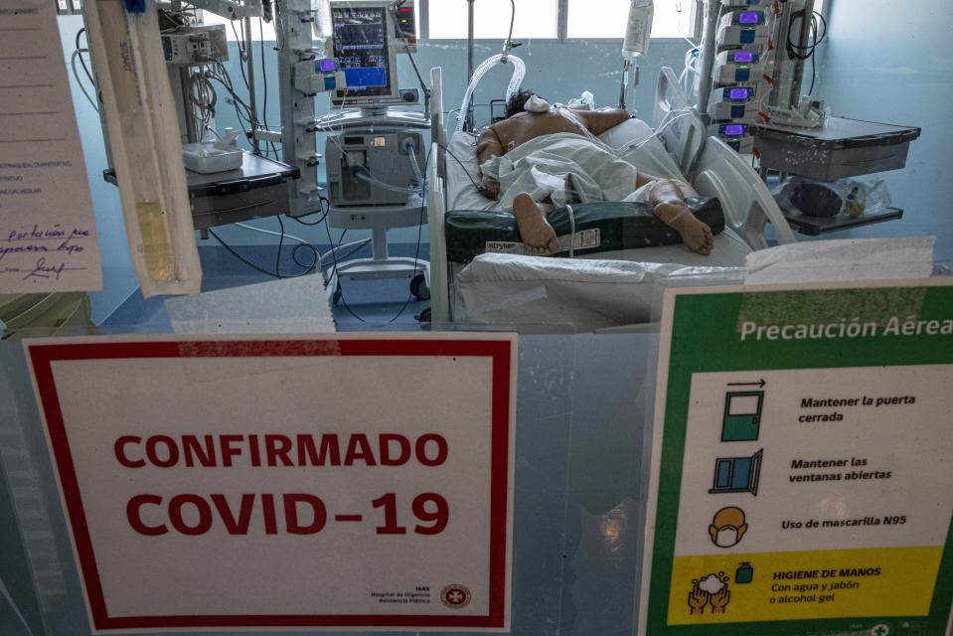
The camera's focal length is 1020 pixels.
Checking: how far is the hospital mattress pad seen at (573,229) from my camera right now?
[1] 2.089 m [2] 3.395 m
[2]

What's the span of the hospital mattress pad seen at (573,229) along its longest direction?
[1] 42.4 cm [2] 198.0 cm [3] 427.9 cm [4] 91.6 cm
[4]

